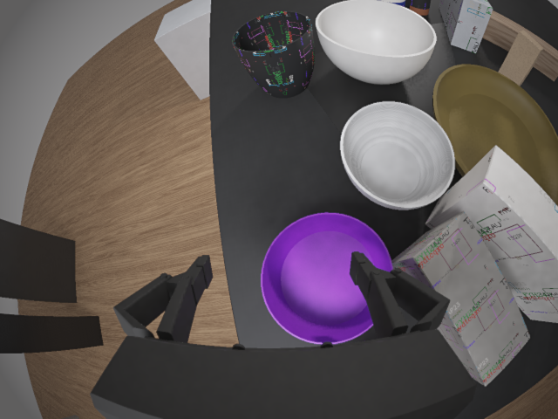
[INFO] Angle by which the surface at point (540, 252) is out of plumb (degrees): 0
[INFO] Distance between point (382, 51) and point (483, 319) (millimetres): 346
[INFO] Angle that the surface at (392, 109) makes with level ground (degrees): 80
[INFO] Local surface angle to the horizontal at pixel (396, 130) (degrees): 57
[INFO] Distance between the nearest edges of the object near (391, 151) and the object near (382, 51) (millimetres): 38
